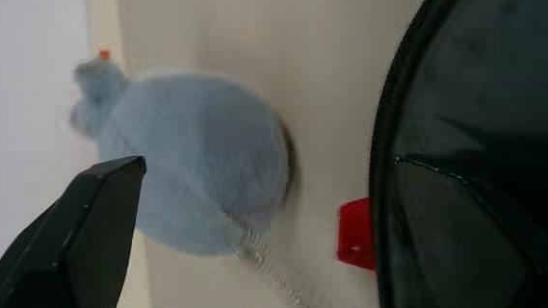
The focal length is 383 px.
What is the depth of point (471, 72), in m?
0.088
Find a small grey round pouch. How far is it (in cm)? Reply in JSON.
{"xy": [190, 160], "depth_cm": 13.2}
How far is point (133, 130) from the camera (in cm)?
14.1
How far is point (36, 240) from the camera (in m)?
0.063
